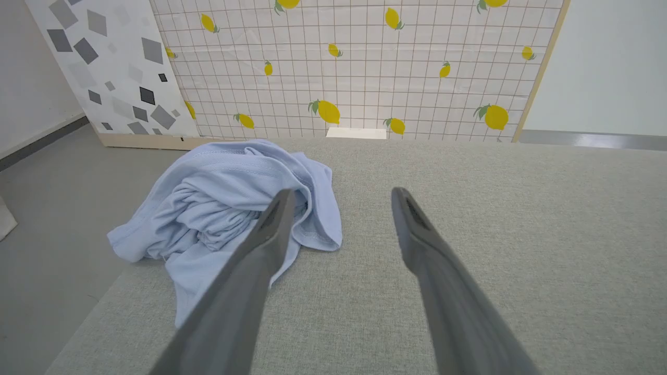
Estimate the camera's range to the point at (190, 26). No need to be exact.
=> 85 cm
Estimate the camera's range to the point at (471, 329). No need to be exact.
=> 6 cm
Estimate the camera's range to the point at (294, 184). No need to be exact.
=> 24 cm
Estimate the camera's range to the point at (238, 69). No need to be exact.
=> 92 cm
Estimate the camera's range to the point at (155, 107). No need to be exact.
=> 106 cm
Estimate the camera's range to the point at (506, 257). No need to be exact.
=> 24 cm
